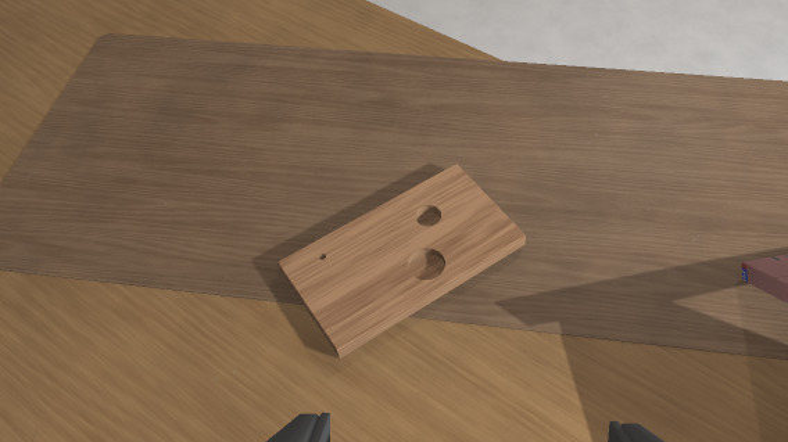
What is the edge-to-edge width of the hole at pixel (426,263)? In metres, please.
0.02m
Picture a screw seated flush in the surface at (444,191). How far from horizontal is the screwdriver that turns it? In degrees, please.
90°
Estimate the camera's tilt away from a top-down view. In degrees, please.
38°
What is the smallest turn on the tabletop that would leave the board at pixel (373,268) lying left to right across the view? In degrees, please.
32°
